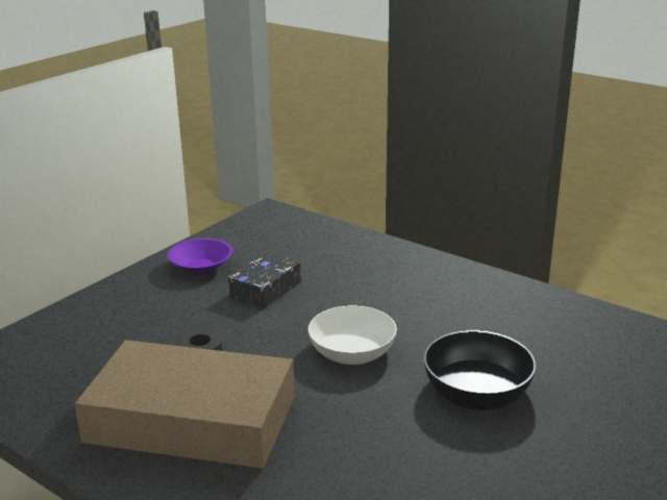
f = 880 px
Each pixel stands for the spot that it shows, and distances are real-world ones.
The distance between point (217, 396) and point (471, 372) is 36.5 cm.
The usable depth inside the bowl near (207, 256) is 2.6 cm.
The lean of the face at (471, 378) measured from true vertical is 90°.
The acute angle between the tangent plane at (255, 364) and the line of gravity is 90°.
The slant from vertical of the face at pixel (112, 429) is 0°.
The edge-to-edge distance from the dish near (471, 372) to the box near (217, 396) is 17.8 cm.
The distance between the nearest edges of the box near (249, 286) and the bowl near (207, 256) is 5.3 cm.
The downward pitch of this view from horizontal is 27°.
